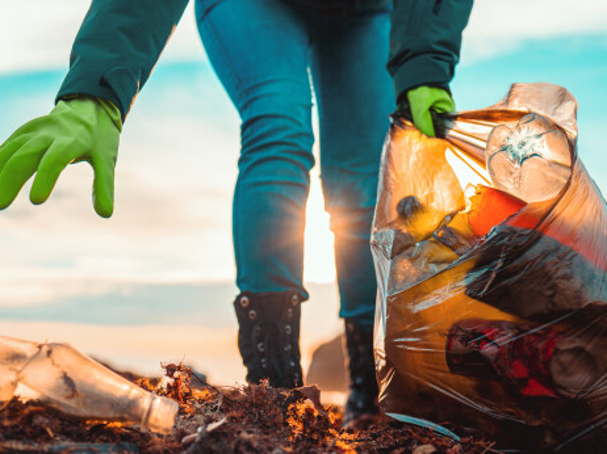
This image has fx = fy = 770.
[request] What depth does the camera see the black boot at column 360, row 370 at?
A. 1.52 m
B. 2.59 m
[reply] A
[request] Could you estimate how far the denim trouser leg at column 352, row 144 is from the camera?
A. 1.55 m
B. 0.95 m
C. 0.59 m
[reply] A
